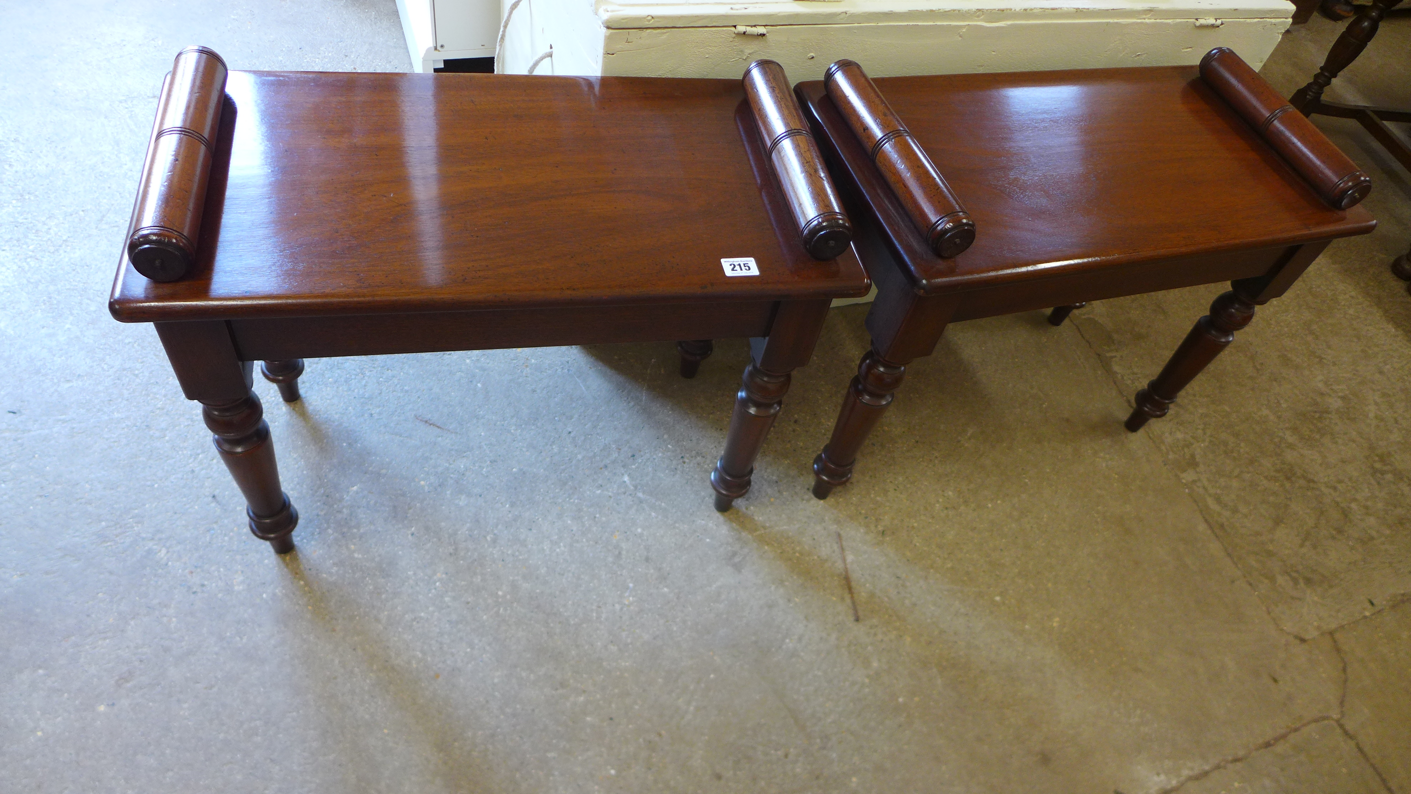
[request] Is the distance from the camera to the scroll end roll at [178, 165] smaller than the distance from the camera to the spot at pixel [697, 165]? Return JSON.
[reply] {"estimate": true}
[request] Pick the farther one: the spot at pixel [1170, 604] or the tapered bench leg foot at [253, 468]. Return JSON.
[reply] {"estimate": "spot at pixel [1170, 604]"}
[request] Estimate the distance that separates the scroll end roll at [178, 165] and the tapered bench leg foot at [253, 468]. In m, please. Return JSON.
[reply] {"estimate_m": 0.43}
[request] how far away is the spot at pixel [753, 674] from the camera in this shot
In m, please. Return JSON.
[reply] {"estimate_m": 1.72}
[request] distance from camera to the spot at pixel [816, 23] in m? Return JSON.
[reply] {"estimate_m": 1.69}
